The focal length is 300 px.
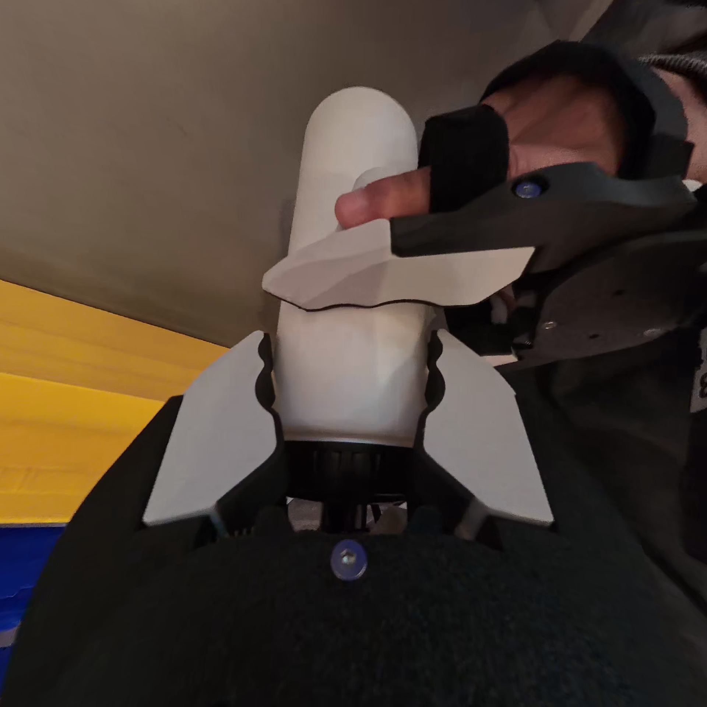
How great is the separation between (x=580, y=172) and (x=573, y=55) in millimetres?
66

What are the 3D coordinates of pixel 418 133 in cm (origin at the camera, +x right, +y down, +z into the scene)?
(5.2, -17.4, 23.5)

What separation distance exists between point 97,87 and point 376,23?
0.177 meters

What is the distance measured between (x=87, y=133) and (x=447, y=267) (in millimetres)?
252

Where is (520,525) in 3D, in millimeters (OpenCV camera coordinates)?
(32, 33, 58)

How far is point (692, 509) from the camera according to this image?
8.2 cm

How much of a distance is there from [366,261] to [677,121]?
0.309ft

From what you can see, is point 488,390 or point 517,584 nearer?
point 517,584

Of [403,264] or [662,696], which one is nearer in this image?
[662,696]

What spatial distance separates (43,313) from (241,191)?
0.181 metres

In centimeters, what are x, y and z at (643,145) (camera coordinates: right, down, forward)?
(8.3, -6.0, 8.5)

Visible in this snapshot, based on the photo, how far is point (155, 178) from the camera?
215mm

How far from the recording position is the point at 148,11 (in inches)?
6.48

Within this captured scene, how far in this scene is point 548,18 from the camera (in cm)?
20.7

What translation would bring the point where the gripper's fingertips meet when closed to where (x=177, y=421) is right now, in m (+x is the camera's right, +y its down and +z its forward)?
(-0.046, 0.028, -0.063)

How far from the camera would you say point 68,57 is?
16.9cm

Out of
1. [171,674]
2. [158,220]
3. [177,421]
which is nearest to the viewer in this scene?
[171,674]

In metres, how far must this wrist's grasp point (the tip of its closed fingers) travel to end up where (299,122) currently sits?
0.175

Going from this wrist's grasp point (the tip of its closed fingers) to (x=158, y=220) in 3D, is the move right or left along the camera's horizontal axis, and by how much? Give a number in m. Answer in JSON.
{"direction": "left", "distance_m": 0.152}

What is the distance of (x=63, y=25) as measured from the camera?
0.161 meters

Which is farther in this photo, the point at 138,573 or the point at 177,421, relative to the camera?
the point at 177,421

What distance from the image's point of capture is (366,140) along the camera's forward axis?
140mm

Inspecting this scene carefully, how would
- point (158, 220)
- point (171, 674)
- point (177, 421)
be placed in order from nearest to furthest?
1. point (171, 674)
2. point (177, 421)
3. point (158, 220)

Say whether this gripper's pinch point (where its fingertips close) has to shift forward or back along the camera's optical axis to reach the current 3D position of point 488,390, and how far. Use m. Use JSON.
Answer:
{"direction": "back", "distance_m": 0.053}

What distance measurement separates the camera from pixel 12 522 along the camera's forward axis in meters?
0.281

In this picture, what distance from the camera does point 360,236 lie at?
0.304ft

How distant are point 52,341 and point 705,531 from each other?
343 mm
